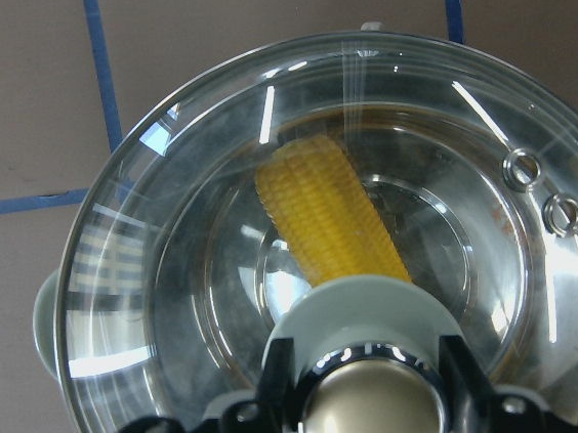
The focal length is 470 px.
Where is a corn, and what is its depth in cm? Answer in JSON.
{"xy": [313, 197], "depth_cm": 23.6}
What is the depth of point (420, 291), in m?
0.158
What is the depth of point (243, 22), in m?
0.319
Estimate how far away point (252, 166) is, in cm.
23.3
